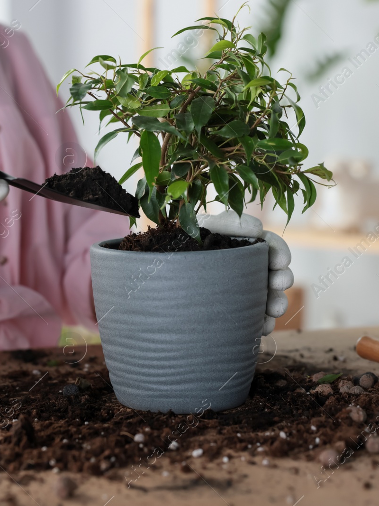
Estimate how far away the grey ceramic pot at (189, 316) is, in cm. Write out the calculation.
Edges: (96, 315), (266, 315)
Physical span ≈ 19.3 cm
Span in pixels = 266 - 96 = 170 px
Focal length ≈ 620 px
Distance from the camera = focal length * physical span / span in pixels = 620 * 19.3 / 170 = 70.4 cm
